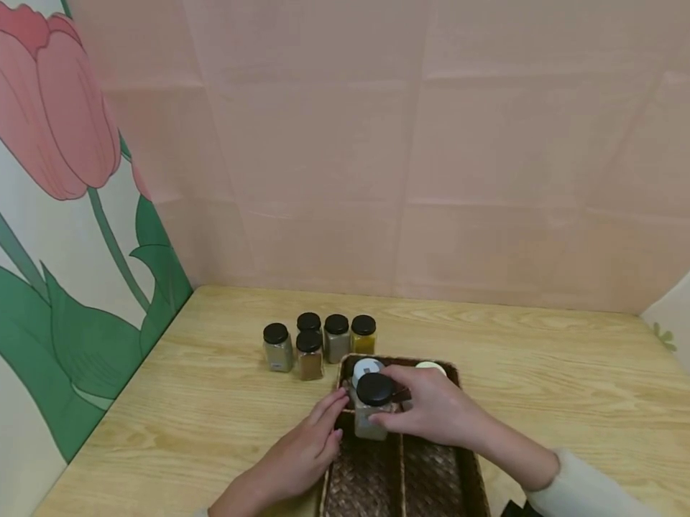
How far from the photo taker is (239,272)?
804 millimetres

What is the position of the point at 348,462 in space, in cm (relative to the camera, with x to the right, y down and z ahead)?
(0.5, 33.3, 50.5)

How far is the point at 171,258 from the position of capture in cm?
74.0

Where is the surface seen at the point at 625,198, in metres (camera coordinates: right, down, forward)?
(0.469, -0.111, 0.601)

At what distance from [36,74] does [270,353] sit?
21.82 inches

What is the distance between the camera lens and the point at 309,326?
60.8 centimetres

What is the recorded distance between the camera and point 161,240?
692mm

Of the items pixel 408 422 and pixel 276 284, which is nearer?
pixel 408 422

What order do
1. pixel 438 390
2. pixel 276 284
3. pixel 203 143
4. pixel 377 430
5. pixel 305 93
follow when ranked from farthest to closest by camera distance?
pixel 276 284
pixel 203 143
pixel 305 93
pixel 377 430
pixel 438 390

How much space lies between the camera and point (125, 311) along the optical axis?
60.3 centimetres

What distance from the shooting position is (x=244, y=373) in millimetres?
635

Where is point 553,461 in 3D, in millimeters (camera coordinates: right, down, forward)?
(197, 213, 335)

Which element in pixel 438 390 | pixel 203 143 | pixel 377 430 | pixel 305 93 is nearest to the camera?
pixel 438 390

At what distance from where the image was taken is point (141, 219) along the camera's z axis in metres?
0.639

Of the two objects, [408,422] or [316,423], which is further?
[316,423]

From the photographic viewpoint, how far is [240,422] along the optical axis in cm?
55.0

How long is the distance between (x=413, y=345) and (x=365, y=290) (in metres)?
0.183

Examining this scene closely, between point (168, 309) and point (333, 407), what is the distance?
0.468m

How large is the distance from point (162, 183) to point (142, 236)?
12.0cm

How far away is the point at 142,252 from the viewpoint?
643 mm

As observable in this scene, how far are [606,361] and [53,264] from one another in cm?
94.4

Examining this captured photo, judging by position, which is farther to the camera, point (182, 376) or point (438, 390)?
point (182, 376)

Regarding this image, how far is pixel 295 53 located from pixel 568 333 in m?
0.768
